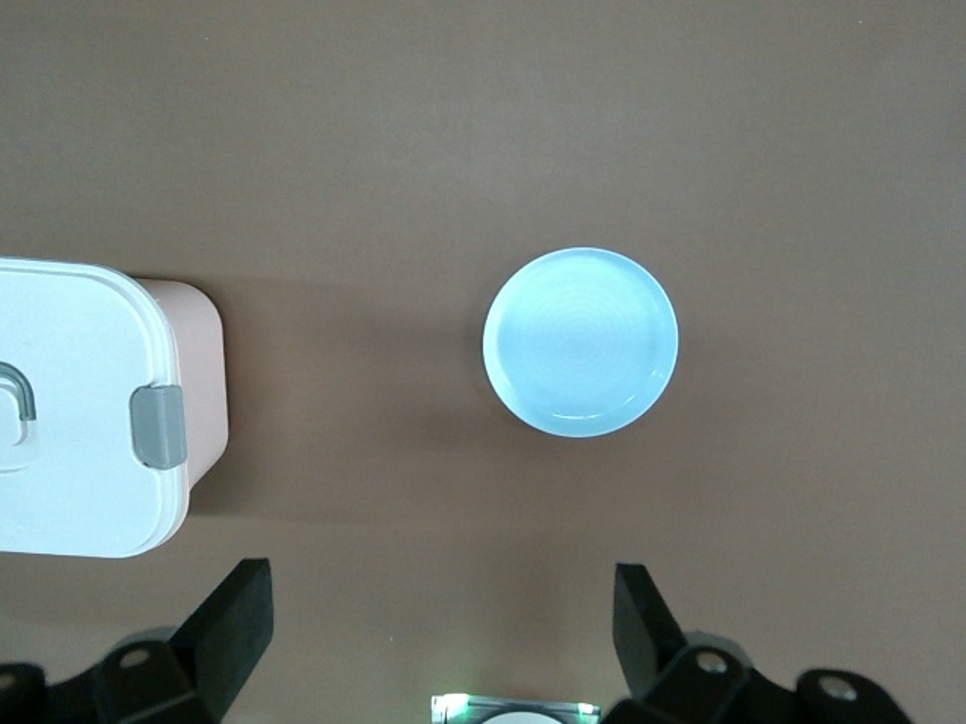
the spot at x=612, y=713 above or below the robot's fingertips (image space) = below
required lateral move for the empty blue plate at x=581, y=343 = right
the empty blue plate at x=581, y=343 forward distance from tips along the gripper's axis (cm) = 41
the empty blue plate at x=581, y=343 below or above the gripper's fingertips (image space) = above
